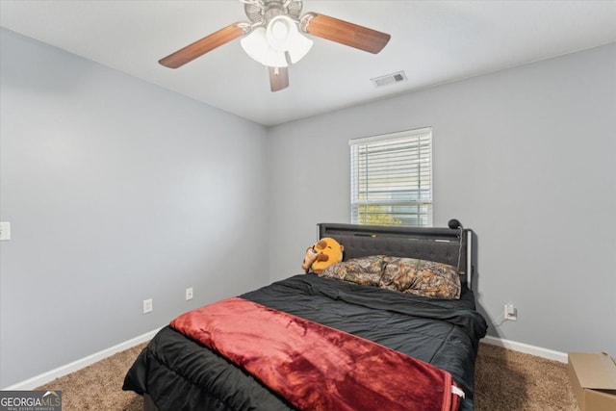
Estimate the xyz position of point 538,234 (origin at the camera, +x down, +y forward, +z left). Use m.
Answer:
(0.24, 2.30, -1.94)

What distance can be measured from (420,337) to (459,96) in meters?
2.27

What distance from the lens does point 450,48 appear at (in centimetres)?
212

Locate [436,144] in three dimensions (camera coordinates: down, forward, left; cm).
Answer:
(-62, 277, -130)

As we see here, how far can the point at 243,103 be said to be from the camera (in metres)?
3.19

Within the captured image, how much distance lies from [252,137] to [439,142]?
7.84 feet

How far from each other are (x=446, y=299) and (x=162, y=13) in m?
2.81

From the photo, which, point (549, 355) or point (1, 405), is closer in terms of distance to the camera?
point (1, 405)

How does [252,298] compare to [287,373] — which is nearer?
[287,373]

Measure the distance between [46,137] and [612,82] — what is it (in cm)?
427

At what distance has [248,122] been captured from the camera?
149 inches

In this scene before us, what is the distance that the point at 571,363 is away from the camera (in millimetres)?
1914

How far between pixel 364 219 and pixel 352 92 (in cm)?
143

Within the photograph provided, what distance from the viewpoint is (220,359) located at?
1322 mm

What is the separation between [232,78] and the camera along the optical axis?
8.50ft

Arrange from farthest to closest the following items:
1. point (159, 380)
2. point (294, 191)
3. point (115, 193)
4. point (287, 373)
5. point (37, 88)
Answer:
1. point (294, 191)
2. point (115, 193)
3. point (37, 88)
4. point (159, 380)
5. point (287, 373)

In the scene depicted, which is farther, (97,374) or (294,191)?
(294,191)

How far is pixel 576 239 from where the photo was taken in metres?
2.16

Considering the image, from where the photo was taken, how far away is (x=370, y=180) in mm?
3232

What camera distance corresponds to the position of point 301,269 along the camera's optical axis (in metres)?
3.78

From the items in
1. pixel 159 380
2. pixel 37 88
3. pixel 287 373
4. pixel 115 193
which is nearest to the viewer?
pixel 287 373

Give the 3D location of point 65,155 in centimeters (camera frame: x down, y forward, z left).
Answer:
(-39, 215, 191)

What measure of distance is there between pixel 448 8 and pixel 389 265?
195 cm
